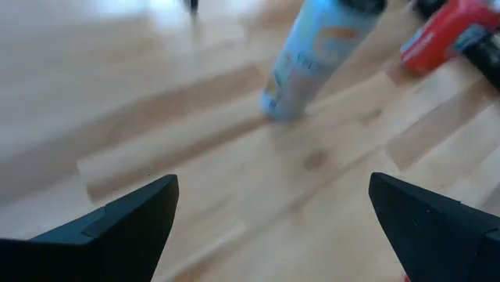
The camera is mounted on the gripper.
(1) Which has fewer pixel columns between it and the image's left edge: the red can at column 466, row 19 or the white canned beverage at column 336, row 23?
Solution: the white canned beverage
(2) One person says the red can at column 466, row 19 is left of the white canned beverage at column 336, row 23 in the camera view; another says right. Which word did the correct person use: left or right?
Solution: right
